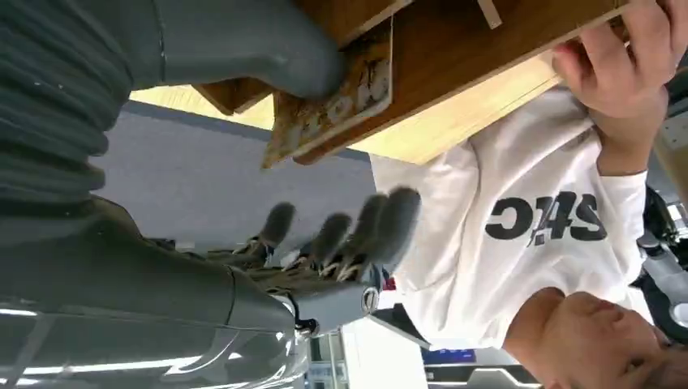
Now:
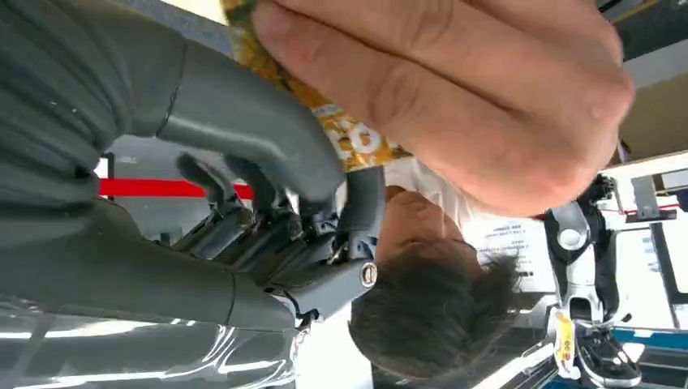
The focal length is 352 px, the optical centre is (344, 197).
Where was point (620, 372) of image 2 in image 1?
out of view
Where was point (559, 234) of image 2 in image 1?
[672, 309]
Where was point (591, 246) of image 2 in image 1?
out of view
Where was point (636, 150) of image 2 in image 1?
out of view
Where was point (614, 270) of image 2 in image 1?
out of view
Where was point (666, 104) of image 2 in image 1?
out of view
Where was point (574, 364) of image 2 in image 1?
out of view
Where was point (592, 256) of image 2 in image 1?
out of view
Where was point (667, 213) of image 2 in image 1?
out of view
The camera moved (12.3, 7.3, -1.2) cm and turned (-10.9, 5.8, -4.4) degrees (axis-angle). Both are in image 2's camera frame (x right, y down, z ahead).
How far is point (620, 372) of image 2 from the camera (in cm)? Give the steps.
Match in image 1: out of view, so can't triangulate
Depth by eye ≈ 144.1 cm
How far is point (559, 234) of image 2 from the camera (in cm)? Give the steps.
Match in image 1: (672, 309)
Lens distortion: small
Without the rotation = (672, 309) rotated by (10.9, -5.8, 4.4) degrees = (593, 253)
Parallax in x = 593 - 559 = 34 px
Pixels from centre = 593 - 344 = 249 px
Depth = (focal length · move right - pixels from centre · move ahead) / parallax = (352 · 12.3 - 249 · (-1.2)) / 34 = (4329.6 - (-298.8)) / 34 = 4628.4 / 34 = 136.1 cm
